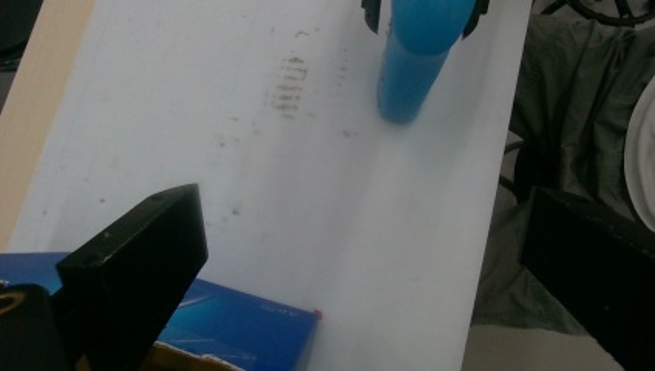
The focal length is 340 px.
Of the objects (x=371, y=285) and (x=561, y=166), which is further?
(x=561, y=166)

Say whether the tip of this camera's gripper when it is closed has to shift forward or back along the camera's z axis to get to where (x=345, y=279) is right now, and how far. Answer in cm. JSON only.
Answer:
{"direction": "forward", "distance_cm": 22.6}

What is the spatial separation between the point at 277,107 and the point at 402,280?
0.744 feet

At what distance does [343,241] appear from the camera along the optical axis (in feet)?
1.13

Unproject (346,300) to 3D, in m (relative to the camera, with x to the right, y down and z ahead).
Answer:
(0.021, 0.116, 0.335)

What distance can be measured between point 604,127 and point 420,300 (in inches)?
14.19

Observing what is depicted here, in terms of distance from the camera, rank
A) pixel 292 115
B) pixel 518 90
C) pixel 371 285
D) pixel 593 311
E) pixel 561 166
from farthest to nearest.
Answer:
pixel 518 90, pixel 561 166, pixel 292 115, pixel 371 285, pixel 593 311

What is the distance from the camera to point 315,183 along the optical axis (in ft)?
1.17

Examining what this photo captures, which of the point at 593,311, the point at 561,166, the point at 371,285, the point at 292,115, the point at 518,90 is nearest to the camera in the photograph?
the point at 593,311

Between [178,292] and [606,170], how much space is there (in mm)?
543

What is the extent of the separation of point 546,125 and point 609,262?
0.51 m

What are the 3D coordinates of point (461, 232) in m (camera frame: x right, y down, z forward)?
(0.136, 0.048, 0.337)

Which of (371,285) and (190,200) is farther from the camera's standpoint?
(371,285)

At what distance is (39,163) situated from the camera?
38.5 cm

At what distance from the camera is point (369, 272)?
33.7 cm

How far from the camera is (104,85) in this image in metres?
0.39

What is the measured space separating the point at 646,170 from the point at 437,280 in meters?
0.32

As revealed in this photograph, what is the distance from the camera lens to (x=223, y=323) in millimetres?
242

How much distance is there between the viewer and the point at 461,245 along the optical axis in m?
0.34

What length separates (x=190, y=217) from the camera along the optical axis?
84 millimetres

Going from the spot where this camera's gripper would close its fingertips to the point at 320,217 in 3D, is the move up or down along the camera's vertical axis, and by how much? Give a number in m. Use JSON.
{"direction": "down", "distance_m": 0.027}

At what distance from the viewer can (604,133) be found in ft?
1.46

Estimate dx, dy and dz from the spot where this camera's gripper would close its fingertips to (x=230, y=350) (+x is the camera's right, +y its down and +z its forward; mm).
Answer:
(-68, 93, 89)

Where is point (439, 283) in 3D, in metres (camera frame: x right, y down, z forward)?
(0.112, 0.098, 0.331)

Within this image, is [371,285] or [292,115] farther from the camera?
[292,115]

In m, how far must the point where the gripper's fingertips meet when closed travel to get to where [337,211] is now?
0.24

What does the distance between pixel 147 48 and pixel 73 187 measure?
0.18 m
